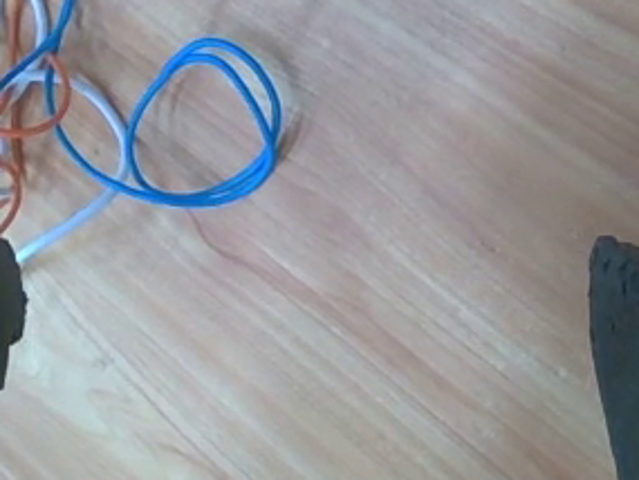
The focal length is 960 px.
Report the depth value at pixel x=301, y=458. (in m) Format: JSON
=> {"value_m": 0.25}
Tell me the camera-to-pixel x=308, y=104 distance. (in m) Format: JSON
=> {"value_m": 0.21}
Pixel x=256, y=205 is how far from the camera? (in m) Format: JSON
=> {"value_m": 0.23}
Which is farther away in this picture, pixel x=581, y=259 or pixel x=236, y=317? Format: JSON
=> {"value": "pixel x=236, y=317"}
